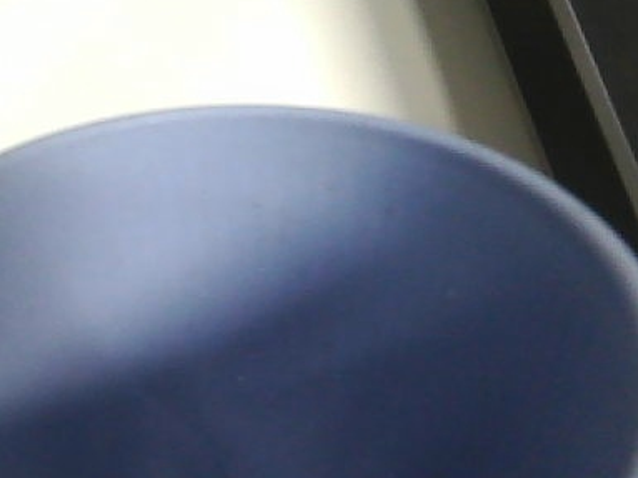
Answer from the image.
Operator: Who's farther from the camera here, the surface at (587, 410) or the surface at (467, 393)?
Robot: the surface at (467, 393)
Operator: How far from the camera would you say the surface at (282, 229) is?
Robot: 13.5 cm
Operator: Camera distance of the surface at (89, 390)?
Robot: 12.5 cm
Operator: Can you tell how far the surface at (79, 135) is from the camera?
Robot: 12.0 cm
